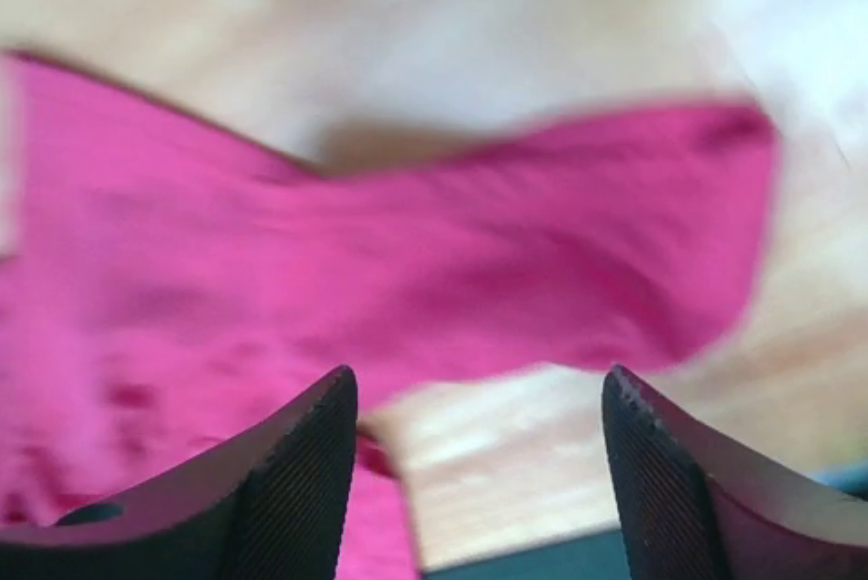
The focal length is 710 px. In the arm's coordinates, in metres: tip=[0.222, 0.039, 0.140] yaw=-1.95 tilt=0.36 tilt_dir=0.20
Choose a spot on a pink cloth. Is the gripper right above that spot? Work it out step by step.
Pink cloth: at (189, 279)
Spot straight below the gripper: (553, 165)
Offset right in the picture ≈ -0.164 m
Offset up in the picture ≈ -0.071 m
Picture right, in the arm's axes = (cos(yaw), sin(yaw)) = (cos(-1.95), sin(-1.95)) = (-0.370, -0.929)
Picture up, in the arm's axes = (-sin(yaw), cos(yaw)) = (0.929, -0.370)
Move = offset right × picture right + offset up × picture up = -0.164 × (-0.370, -0.929) + (-0.071) × (0.929, -0.370) = (-0.005, 0.179) m
Target = tip + move = (0.222, 0.039) + (-0.005, 0.179) = (0.217, 0.218) m
Distance to move = √((-0.005)² + 0.179²) = 0.179 m
Lined up (within 0.02 m)? 0.179 ≥ 0.02, so no
